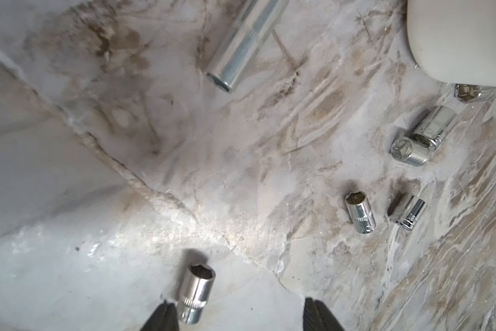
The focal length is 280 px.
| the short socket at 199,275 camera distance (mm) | 141 |
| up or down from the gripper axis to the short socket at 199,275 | down |
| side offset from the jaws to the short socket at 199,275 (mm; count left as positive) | 22 |
